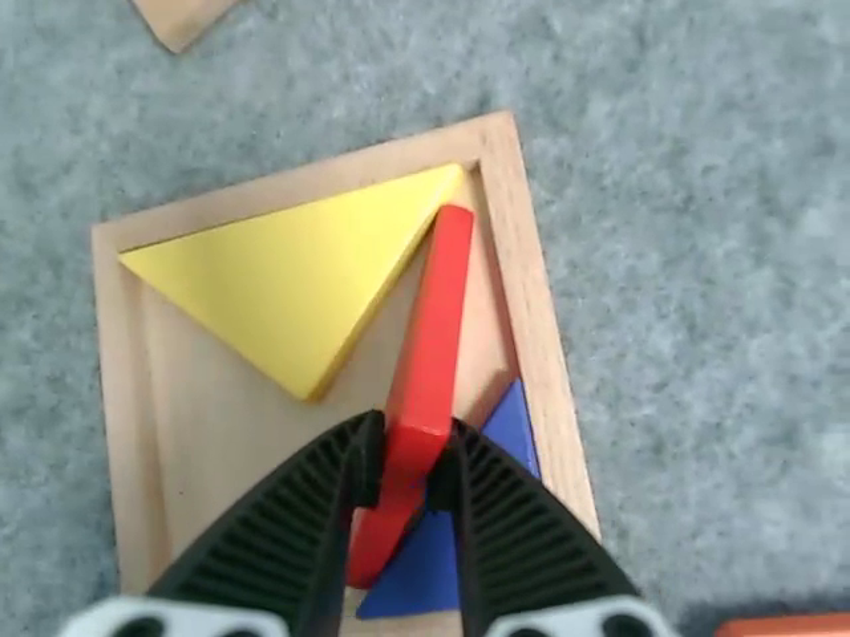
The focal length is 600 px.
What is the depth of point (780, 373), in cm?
13.3
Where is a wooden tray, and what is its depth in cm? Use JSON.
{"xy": [199, 425], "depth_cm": 16.2}
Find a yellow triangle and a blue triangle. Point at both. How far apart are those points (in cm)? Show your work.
Yellow triangle: at (287, 284), depth ≈ 15.3 cm
Blue triangle: at (417, 583), depth ≈ 13.9 cm
Difference in the image plane ≈ 7.8 cm
Depth difference = 15.3 - 13.9 = 1.4 cm
Straight-line distance = √(difference in the image plane² + depth difference²) = √(7.8² + 1.4²) = 7.9 cm
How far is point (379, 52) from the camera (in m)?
0.162
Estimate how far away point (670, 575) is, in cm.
13.5
